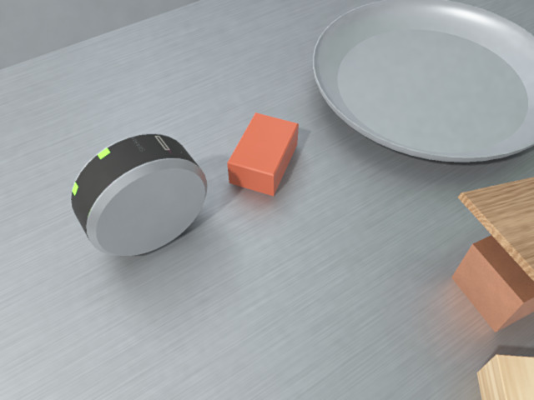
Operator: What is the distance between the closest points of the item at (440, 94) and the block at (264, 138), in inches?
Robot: Approx. 1.4 inches
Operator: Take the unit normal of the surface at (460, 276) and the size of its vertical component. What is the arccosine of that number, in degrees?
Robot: Approx. 90°
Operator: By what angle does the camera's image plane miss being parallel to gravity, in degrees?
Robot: Approx. 53°
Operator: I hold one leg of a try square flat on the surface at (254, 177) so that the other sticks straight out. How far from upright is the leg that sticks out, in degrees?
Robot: Approx. 90°
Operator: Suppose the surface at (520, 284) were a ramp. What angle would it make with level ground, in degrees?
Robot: Approx. 0°
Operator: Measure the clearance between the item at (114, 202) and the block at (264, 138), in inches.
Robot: Approx. 1.2 inches
